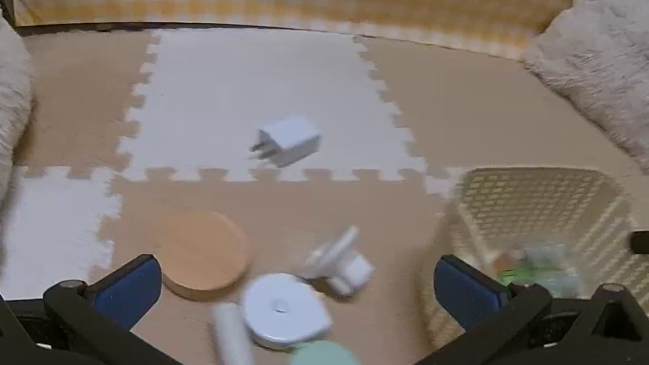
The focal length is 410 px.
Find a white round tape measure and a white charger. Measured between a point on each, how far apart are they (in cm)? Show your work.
White round tape measure: at (285, 318), depth ≈ 25.4 cm
White charger: at (288, 140), depth ≈ 37.0 cm
Offset across the image ≈ 12.0 cm
Depth offset = 37.0 - 25.4 = 11.6 cm
Total distance = √(offset across the image² + depth offset²) = √(12.0² + 11.6²) = 16.7 cm
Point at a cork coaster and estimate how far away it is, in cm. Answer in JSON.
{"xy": [205, 257], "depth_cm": 27.8}
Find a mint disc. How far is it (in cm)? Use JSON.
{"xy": [324, 359], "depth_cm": 23.8}
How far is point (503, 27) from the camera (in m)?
0.621
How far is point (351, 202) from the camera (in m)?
0.359
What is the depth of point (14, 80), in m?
0.295
